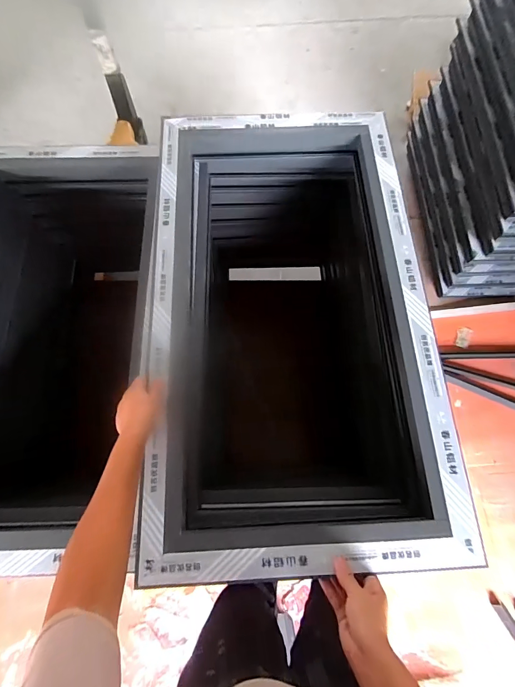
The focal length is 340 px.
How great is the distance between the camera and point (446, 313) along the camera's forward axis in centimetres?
154.1

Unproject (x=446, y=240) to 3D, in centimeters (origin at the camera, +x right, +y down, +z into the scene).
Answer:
(83.2, -45.3, 148.8)

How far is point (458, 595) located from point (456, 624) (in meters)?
0.09

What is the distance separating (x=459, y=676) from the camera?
1.14 metres

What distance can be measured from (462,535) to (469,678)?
1.08m

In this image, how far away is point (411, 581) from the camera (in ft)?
4.09

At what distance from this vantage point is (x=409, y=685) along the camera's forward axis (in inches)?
15.61

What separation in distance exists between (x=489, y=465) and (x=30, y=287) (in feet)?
5.89

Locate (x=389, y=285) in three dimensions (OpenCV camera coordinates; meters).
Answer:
(0.270, -0.118, 0.692)

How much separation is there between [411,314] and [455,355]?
3.682ft

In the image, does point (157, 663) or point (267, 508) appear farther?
point (157, 663)

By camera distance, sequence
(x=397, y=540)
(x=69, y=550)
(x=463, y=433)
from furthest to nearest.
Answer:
(x=463, y=433)
(x=397, y=540)
(x=69, y=550)

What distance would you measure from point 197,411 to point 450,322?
1318mm

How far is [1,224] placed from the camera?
0.93 meters

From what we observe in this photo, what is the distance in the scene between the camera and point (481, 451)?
135.9 centimetres

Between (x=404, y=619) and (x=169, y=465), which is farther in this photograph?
(x=404, y=619)

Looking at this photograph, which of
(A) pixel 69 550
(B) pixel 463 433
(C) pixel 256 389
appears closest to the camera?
(A) pixel 69 550

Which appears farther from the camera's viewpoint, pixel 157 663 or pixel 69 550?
pixel 157 663

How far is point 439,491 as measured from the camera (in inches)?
22.24

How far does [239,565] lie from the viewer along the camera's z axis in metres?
0.52

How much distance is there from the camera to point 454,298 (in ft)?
5.14

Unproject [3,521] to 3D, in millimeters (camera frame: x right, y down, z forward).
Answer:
(-543, 380, 723)

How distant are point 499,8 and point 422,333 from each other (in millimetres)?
1382
